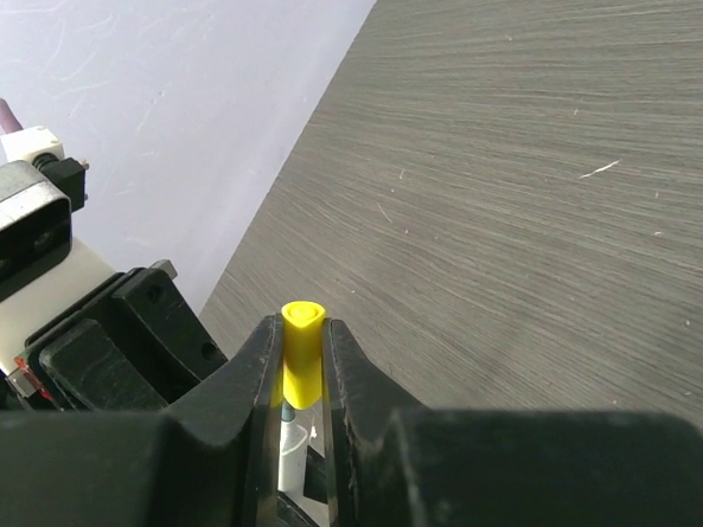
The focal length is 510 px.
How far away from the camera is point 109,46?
0.58m

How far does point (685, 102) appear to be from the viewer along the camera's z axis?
1.023 feet

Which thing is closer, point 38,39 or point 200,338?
point 200,338

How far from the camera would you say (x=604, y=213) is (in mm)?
320

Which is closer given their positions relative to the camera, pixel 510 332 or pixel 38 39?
pixel 510 332

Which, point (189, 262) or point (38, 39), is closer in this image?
point (38, 39)

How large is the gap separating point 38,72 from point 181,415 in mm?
625

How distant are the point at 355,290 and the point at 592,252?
20.6 centimetres

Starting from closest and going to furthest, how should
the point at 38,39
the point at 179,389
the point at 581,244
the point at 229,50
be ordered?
1. the point at 179,389
2. the point at 581,244
3. the point at 38,39
4. the point at 229,50

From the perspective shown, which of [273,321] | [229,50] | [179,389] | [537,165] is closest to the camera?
[273,321]

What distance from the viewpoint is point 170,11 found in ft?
1.97

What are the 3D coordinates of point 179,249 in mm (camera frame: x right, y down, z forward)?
(-240, -20, 699)

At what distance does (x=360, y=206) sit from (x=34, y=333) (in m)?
0.36

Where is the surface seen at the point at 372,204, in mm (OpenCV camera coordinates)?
(19, -57, 496)

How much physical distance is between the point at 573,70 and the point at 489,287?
0.17 m

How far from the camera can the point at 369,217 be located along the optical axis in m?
0.49

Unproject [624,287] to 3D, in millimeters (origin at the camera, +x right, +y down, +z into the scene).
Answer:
(149, 13, 294)

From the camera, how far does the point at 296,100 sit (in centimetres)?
71.3

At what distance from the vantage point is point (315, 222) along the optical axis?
56.0 centimetres

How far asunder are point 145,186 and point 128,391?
0.53m

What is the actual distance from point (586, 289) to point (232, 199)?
517mm

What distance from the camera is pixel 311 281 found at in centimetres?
52.1

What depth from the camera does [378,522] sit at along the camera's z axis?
5.3 centimetres
